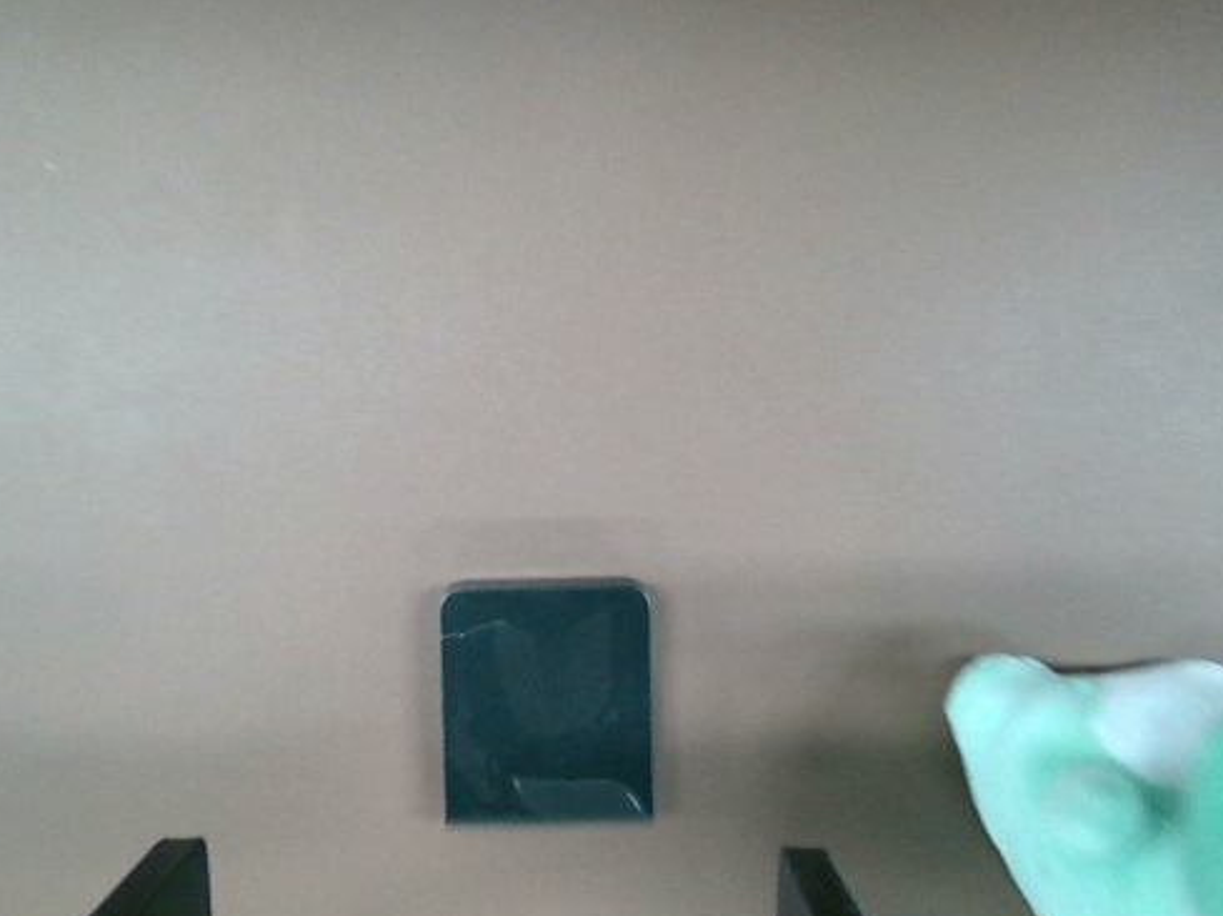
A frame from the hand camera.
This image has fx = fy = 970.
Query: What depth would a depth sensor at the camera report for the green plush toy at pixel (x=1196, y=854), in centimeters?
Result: around 22.6cm
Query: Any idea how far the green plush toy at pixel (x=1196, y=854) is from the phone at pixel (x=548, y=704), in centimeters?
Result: around 19.4cm
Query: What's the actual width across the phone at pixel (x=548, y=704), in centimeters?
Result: around 7.5cm
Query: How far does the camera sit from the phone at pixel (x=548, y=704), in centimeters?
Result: around 34.1cm
